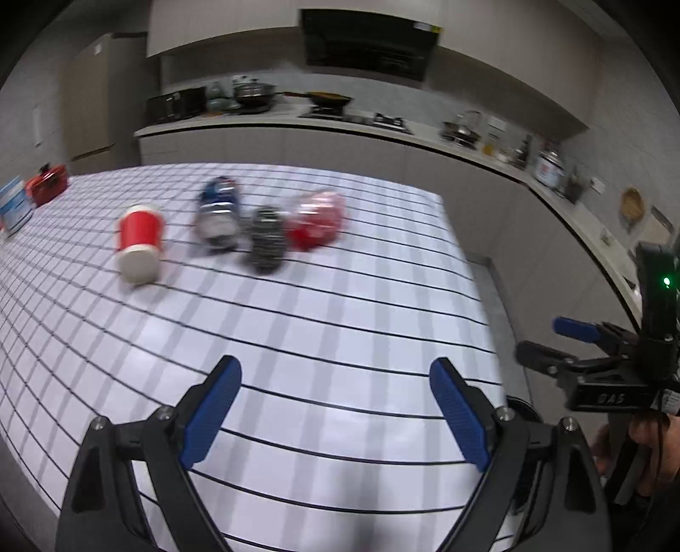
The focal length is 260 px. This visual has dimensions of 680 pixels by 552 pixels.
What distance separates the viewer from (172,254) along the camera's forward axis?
0.28 meters

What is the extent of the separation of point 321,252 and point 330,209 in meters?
0.05

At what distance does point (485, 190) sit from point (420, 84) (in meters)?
0.96

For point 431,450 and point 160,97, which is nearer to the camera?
point 431,450

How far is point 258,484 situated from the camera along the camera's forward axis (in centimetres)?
13.0

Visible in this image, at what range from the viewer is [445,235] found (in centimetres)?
38.3

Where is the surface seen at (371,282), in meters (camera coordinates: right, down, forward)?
(0.043, -0.007, 0.280)

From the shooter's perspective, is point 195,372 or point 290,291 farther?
point 290,291

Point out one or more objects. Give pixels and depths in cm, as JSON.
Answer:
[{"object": "crushed blue can", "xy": [219, 212], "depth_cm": 25.5}, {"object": "steel wool scrubber", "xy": [266, 237], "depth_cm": 25.4}, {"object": "white tiled table", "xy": [340, 322], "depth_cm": 23.7}, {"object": "red plastic bag", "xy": [316, 221], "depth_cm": 29.6}, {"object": "red paper cup", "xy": [139, 244], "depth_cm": 21.5}]

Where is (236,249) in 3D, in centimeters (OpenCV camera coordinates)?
(-11.5, -4.8, 29.5)

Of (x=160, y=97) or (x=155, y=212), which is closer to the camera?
(x=155, y=212)

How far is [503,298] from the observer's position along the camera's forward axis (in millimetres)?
1534

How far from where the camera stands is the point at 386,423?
0.17 m

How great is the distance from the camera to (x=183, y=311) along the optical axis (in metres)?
0.22

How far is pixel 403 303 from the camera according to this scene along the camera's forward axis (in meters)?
0.26

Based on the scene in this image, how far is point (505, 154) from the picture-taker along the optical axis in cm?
145.4

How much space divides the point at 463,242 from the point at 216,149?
1912mm

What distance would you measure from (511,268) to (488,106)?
130.1cm
